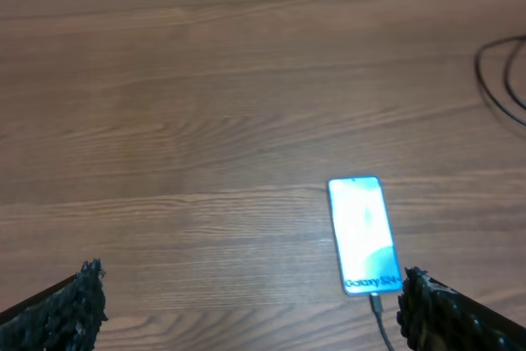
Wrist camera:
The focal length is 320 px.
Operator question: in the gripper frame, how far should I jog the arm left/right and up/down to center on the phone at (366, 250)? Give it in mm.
Right: 149 millimeters / down: 204 millimeters.
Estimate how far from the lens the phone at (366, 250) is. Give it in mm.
424 millimeters.
